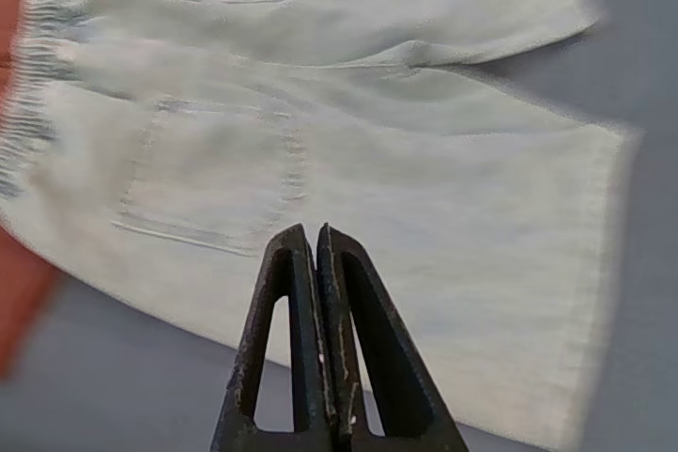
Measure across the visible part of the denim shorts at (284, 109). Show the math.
True size ≈ 55.2 cm
Opposite edges: (19, 34), (618, 204)
Size in pixels = √((618 − 19)² + (204 − 34)²) = 623 px
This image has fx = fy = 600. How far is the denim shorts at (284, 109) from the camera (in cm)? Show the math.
Distance = focal length × true size ÷ size in pixels = 600 × 55.2 ÷ 623 = 53.2 cm
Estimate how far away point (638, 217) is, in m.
0.494
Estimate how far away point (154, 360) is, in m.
0.495
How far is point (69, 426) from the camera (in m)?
0.490
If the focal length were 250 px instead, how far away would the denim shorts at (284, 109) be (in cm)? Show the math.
Distance = focal length × true size ÷ size in pixels = 250 × 55.2 ÷ 623 = 22.2 cm
